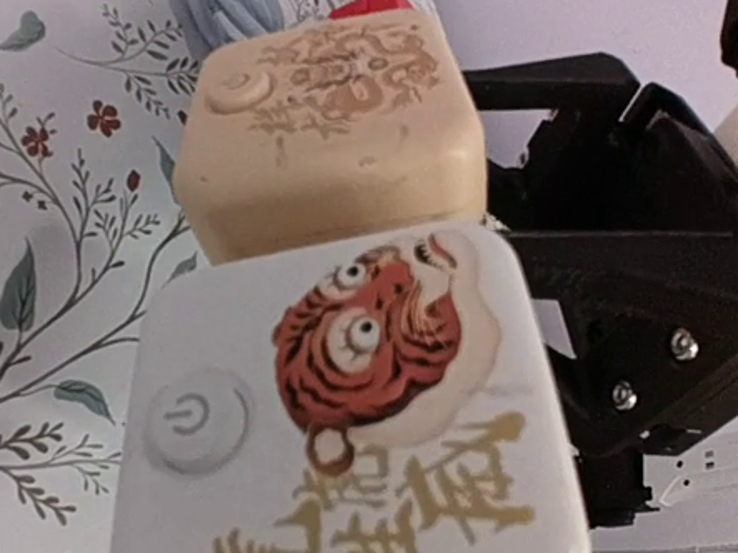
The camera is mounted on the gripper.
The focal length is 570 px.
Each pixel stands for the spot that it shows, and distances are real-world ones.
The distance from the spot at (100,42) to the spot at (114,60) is 0.01 m.
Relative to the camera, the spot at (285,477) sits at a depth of 0.06 m.
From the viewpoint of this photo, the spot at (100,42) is 0.21 m away.
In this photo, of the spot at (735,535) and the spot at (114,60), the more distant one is the spot at (735,535).
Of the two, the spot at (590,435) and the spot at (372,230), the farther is the spot at (590,435).
